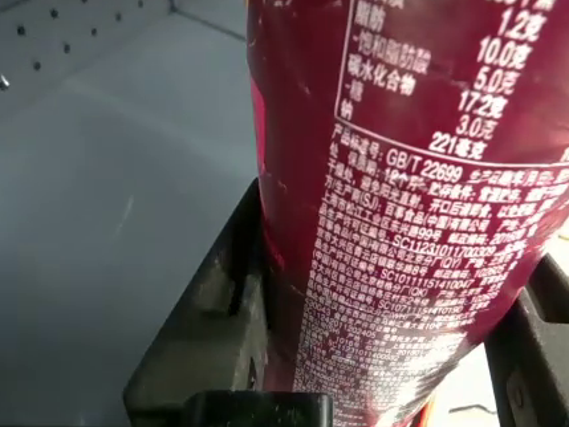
How long would a straight line from pixel (x=154, y=149) to pixel (x=9, y=310) be?
(A) 21.3 cm
(B) 12.1 cm
-> B
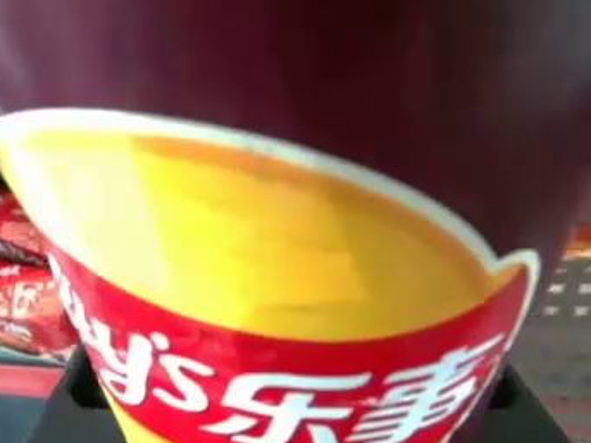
How long would a straight line from pixel (x=59, y=349) to pixel (x=49, y=345) be? Measure in centimetres.
-> 1.1 cm.
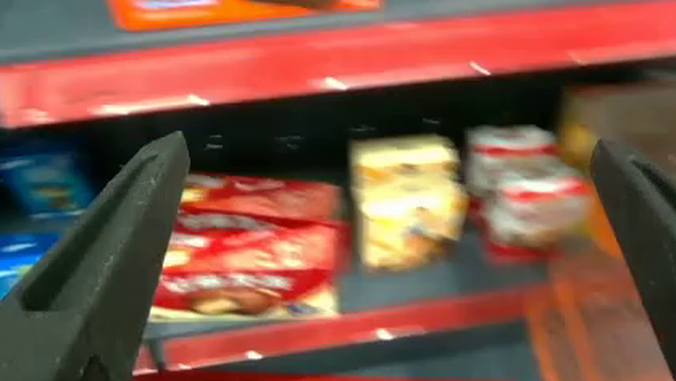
How long would a straight line from pixel (x=270, y=221) to pixel (x=404, y=252) be?
(A) 18.6 cm
(B) 10.0 cm
-> A
